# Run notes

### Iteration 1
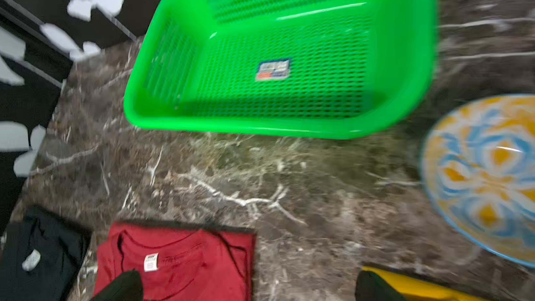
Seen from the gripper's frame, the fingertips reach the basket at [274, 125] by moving three centimetres to the right, one centimetre up and fifteen centimetres forward.
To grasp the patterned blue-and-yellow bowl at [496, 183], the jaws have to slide right.

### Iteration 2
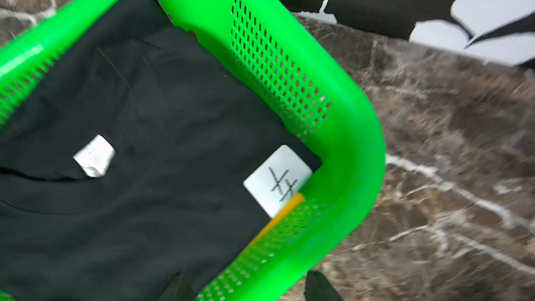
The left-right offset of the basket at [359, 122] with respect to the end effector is eight centimetres to the right.
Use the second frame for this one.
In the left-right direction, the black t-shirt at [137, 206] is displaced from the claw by nine centimetres to the left.
